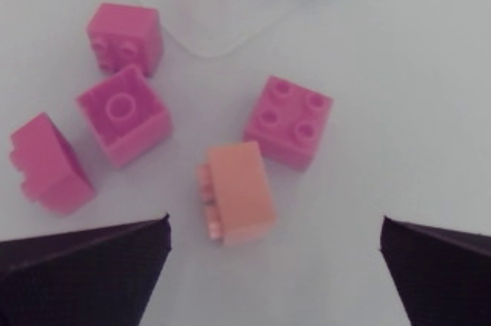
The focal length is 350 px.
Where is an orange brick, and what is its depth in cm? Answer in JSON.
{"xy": [237, 191], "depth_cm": 11.9}
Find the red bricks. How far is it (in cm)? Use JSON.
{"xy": [123, 114], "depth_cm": 14.1}
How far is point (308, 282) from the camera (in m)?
0.14
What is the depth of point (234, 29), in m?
0.19
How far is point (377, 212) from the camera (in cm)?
15.7
